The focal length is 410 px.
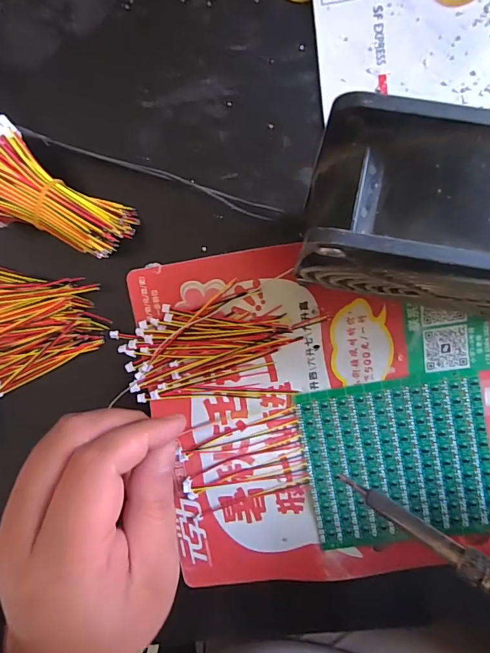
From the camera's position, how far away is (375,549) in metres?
0.236

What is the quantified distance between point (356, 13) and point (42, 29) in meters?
0.166

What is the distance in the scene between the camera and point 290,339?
8.81 inches

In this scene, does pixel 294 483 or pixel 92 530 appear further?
pixel 294 483

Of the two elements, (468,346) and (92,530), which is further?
(468,346)

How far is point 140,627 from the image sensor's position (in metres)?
0.170

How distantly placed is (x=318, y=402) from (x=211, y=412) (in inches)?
2.43

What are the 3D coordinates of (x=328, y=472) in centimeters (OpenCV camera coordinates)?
(4.8, 8.5, 23.3)

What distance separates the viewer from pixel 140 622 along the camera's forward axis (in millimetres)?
170

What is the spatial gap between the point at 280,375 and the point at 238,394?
0.088 ft

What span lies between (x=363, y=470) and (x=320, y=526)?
1.71 inches

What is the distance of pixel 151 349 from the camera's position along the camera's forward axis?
0.236 metres

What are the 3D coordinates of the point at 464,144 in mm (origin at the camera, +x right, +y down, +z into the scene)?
(58, -48, 108)

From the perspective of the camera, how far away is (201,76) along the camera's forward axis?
0.734ft

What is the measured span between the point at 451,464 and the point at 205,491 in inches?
5.55

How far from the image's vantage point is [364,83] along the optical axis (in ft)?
0.707

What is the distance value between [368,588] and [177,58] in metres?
0.390

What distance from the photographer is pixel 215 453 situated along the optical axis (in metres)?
0.236

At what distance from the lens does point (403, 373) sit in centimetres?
22.6

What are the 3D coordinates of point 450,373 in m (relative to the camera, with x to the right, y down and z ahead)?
(0.112, 0.026, 0.221)
